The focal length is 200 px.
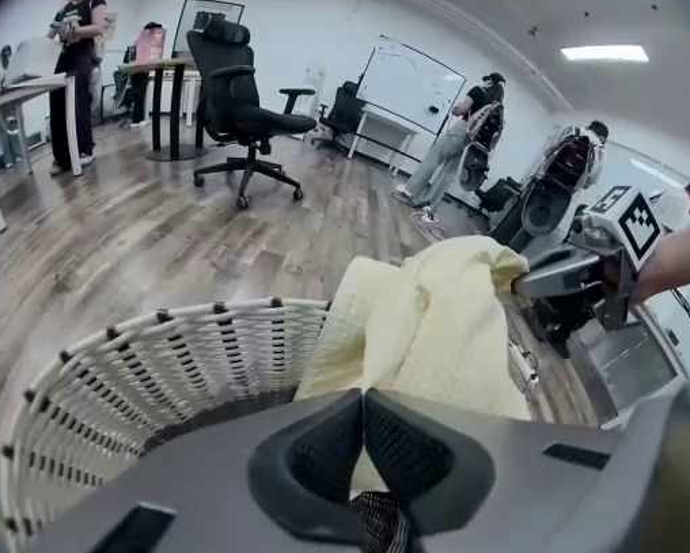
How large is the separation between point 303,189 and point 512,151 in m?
3.95

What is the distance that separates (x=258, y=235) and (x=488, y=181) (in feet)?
13.69

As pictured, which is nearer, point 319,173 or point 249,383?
point 249,383

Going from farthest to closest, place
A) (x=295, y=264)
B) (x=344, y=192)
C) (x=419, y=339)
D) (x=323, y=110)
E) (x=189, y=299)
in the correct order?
(x=323, y=110) > (x=344, y=192) > (x=295, y=264) > (x=189, y=299) > (x=419, y=339)

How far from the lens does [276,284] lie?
70.0cm

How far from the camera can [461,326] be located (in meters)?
0.12

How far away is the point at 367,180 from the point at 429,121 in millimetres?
1260

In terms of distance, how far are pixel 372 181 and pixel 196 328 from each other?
8.103 feet

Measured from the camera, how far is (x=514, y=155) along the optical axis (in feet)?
9.17

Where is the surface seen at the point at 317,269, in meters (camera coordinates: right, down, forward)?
(-0.113, -0.028, 0.827)

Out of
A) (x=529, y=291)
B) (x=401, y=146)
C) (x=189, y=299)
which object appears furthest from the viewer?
(x=401, y=146)

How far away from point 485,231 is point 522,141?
202.4 centimetres

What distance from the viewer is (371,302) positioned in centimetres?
14.7

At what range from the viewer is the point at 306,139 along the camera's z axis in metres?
2.98

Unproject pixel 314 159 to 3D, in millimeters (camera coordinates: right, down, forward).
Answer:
(-357, -1336, 2186)

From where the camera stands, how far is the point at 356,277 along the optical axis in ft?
0.51

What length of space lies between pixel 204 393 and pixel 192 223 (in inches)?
35.52

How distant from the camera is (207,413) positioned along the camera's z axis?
0.580ft

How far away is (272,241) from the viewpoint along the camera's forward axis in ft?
2.86

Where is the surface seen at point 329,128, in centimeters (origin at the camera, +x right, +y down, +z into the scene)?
(-26.1, -227.2, 279.8)

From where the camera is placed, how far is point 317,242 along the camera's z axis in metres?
0.97

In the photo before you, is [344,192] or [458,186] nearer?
[344,192]

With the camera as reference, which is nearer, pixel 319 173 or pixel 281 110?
pixel 319 173
